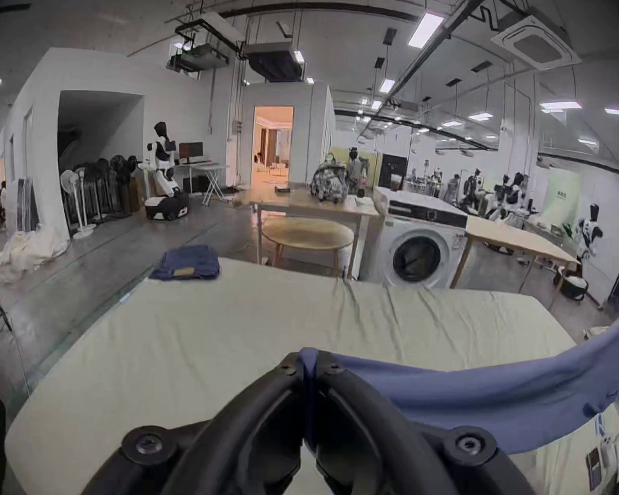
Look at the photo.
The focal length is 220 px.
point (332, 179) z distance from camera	4.9 feet
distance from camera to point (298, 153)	18.9 feet
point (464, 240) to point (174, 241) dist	9.8 feet
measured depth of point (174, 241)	8.0 feet
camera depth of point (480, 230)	4.5 feet
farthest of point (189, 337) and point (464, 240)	Point (464, 240)
